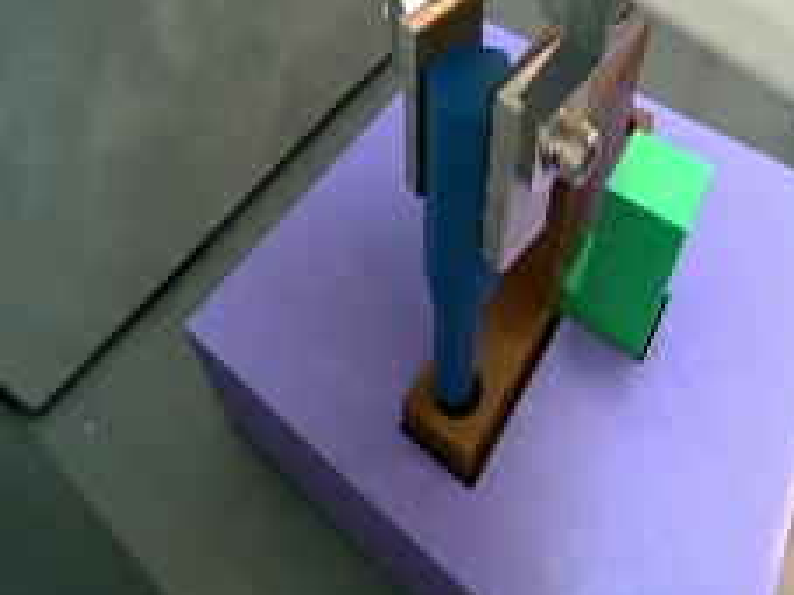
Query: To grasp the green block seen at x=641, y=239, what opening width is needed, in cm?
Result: Around 2.8 cm.
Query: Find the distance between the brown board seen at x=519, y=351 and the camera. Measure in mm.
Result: Around 214 mm.
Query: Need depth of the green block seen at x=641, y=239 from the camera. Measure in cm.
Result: Around 19.4 cm.
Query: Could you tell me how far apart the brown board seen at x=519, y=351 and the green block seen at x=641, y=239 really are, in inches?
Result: Around 2.2 in.
